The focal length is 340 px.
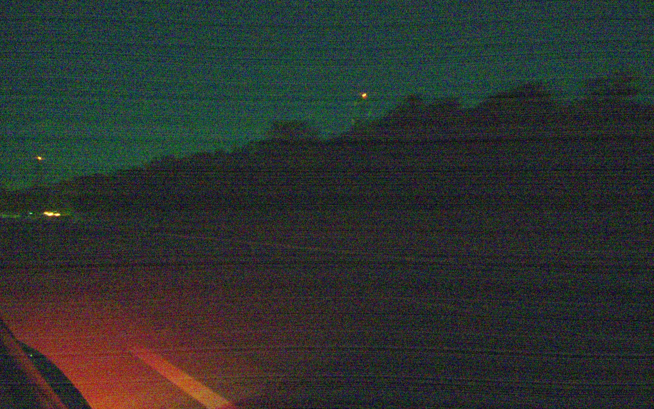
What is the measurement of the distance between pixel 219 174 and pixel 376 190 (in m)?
29.7

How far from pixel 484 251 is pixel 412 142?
31.1 meters

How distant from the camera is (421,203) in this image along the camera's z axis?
41176 mm

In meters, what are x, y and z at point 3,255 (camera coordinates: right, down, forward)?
(-10.20, 1.63, 10.90)

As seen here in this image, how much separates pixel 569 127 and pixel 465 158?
1140cm

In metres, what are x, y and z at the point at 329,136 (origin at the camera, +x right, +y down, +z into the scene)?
(1.58, -13.69, 71.97)

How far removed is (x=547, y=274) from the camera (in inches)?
266

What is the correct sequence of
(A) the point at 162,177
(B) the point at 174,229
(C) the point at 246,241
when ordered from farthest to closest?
(A) the point at 162,177 → (B) the point at 174,229 → (C) the point at 246,241

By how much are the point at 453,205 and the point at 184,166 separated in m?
52.3

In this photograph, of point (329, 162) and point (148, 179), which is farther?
point (148, 179)

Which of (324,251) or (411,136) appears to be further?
(411,136)

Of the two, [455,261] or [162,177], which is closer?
[455,261]

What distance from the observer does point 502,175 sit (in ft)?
110

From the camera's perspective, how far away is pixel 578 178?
31.1m

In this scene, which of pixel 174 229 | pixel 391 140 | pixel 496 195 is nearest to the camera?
pixel 174 229

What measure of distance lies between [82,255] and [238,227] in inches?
275

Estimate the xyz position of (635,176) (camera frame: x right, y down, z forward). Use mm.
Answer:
(27564, -2328, 29855)

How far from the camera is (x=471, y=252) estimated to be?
9182mm

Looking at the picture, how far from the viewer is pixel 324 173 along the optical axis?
49.7m

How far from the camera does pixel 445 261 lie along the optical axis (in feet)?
27.6

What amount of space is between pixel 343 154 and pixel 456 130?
15986 millimetres

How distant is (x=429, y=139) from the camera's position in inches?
1527

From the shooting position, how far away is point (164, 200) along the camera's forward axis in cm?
7740
